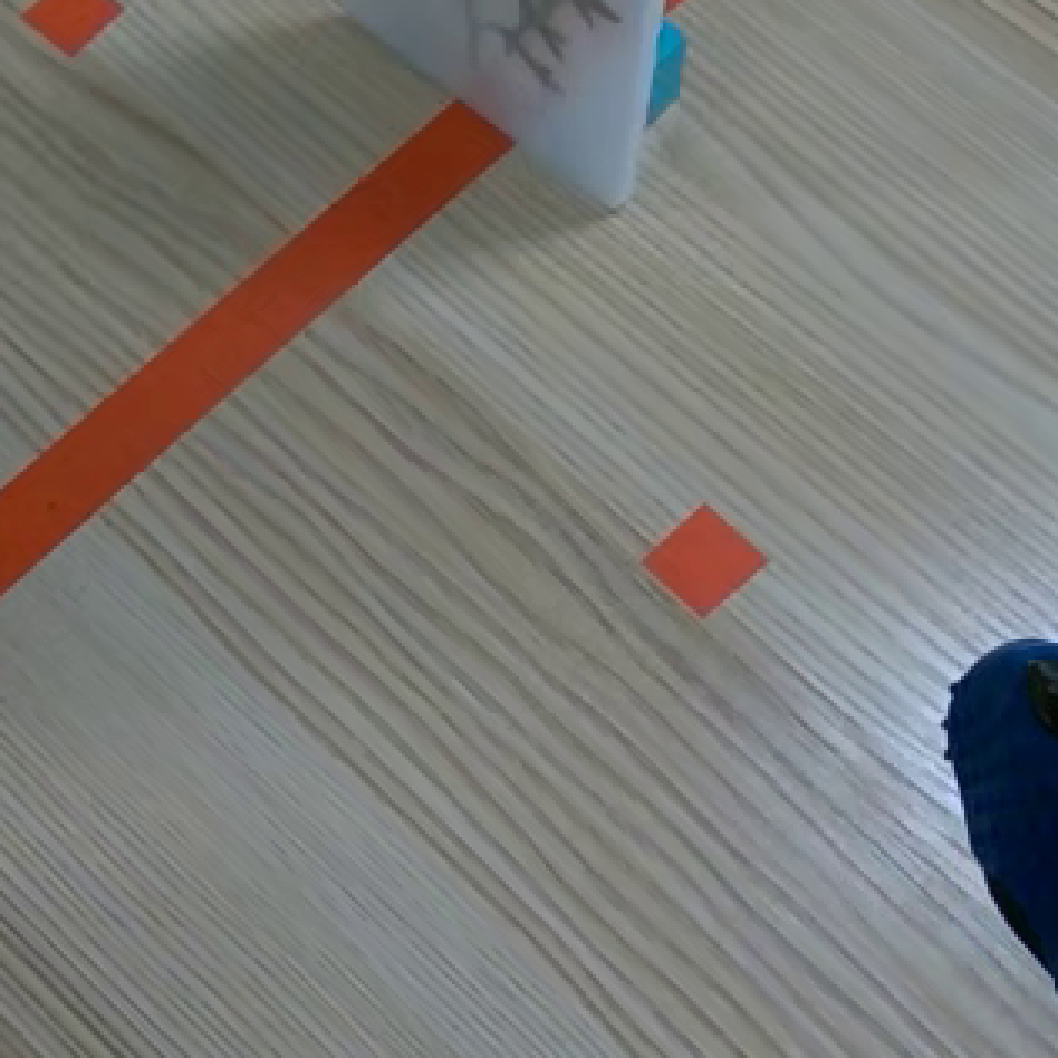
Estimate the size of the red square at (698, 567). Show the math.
True size ≈ 2.0 cm
Edge pixels: (673, 593), (735, 531)
Apparent size = √((735 - 673)² + (593 - 531)²) = 88 px
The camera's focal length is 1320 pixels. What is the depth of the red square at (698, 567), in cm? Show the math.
Distance = focal length · true size / apparent size = 1320 · 2.0 / 88 = 30.0 cm
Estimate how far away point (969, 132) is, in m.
0.317
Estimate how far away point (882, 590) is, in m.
0.283
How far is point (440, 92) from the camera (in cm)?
32.4
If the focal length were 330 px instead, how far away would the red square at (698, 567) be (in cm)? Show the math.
Distance = focal length · true size / apparent size = 330 · 2.0 / 88 = 7.5 cm
